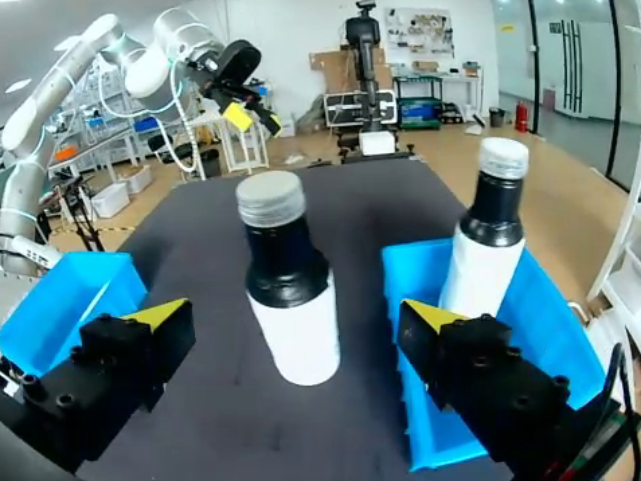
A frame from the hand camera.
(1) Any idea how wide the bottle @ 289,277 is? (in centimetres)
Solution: 6.0
